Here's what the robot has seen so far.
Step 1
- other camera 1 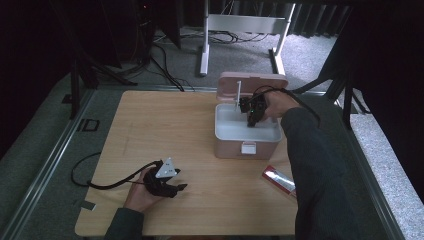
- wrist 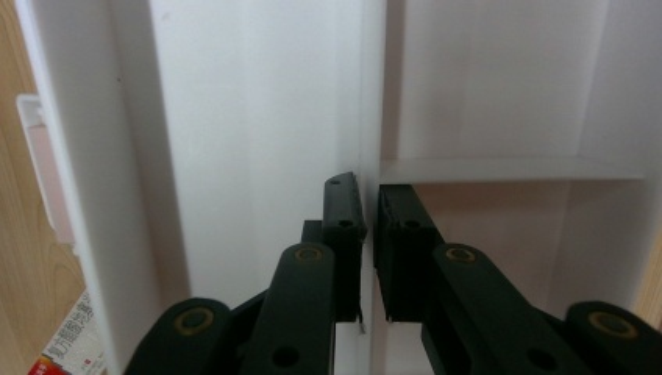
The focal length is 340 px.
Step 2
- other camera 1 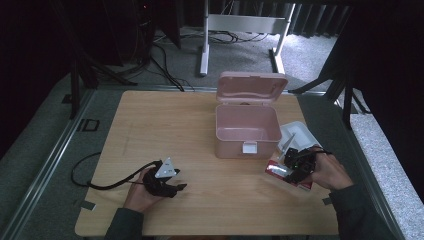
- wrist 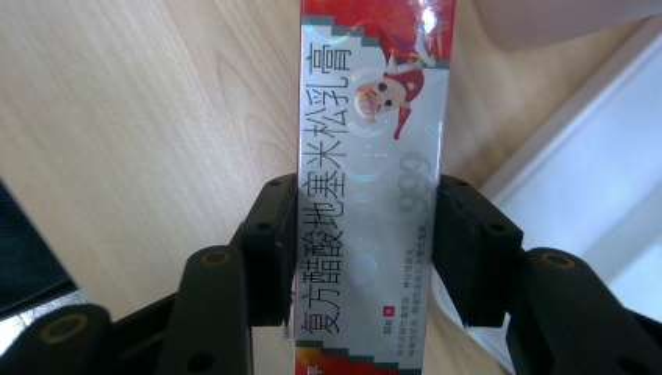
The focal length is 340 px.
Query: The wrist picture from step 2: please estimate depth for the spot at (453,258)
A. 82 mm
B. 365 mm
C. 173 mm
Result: A
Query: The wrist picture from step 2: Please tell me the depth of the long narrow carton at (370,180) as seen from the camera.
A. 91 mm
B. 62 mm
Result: A
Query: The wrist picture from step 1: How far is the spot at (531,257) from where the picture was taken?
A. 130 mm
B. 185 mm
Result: B
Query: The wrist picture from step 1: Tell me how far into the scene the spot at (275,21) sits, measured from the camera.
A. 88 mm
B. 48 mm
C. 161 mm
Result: C
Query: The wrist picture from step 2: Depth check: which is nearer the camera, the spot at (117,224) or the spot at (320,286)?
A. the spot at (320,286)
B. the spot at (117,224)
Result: A
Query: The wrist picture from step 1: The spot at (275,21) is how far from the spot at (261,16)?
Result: 7 mm
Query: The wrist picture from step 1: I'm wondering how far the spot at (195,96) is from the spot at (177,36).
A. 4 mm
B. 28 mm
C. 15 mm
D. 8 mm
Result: B
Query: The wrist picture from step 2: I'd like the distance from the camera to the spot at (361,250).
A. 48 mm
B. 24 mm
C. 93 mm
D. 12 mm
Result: C
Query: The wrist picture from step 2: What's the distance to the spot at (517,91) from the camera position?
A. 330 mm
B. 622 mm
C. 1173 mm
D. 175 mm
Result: D
